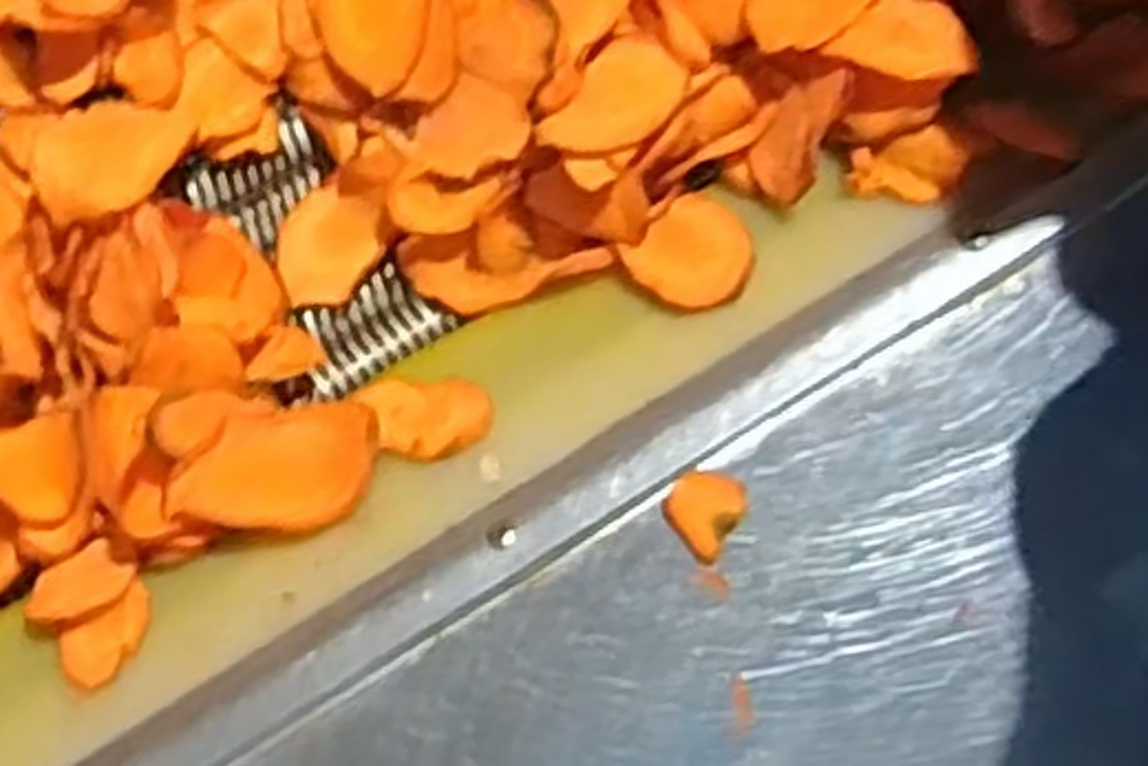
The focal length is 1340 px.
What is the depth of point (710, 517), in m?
0.365
